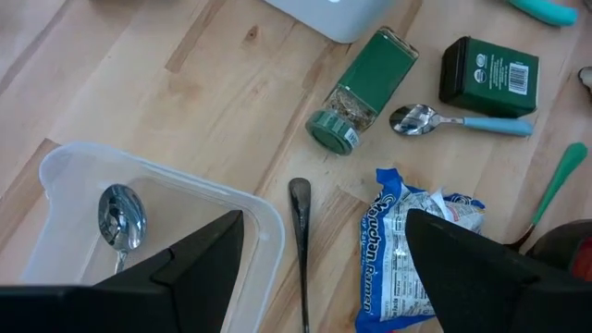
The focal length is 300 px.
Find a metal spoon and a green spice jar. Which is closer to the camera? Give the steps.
Metal spoon: pixel (122, 214), depth: about 20.7 cm
Green spice jar: pixel (356, 101), depth: about 23.3 cm
Comparison: 20.7 < 23.3
Closer: metal spoon
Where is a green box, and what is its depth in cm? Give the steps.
Position in the image: (490, 73)
Edge pixels: (442, 65), (537, 92)
Apparent size = sqrt((537 - 442)^2 + (92 - 65)^2) = 99 px
True size: about 9.0 cm
Depth = focal length * true size / apparent size = 300 * 9.0 / 99 = 27.3 cm
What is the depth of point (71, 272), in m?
0.224
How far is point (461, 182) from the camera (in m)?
0.289
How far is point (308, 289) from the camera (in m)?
0.253
